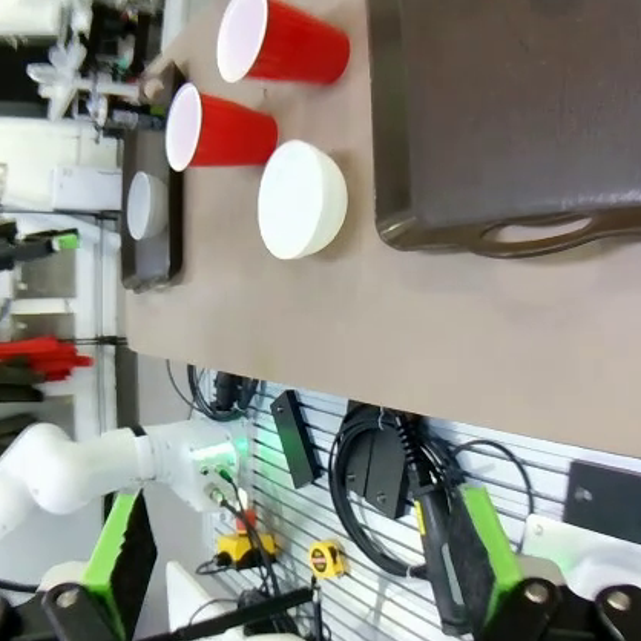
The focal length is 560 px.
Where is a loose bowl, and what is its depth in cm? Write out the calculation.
Location: (302, 197)
Opposite edges: (302, 141), (302, 256)
Size in the image = 256 - 141 = 115 px
Physical size ≈ 10.7 cm
Distance = focal length × physical size / size in the image = 560 × 10.7 / 115 = 52.1 cm
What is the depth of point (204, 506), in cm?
100.4
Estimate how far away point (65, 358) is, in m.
3.898
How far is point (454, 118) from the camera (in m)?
0.391
